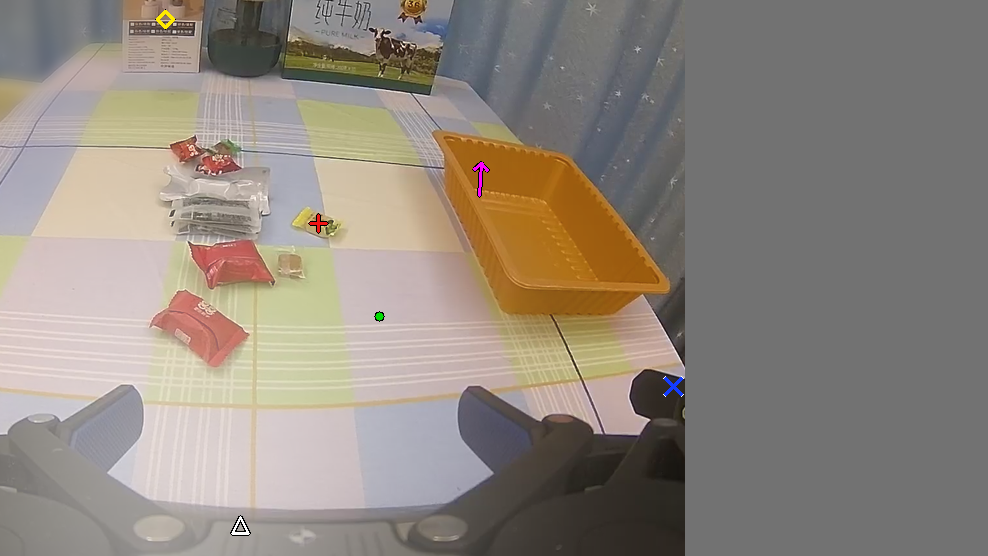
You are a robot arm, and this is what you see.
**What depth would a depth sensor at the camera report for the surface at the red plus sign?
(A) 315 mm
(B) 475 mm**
(B)

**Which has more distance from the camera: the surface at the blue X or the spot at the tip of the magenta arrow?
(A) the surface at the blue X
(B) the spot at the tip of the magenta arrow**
(B)

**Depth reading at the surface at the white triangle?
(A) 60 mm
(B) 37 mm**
(A)

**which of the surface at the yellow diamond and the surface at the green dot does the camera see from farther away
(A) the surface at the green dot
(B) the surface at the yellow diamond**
(B)

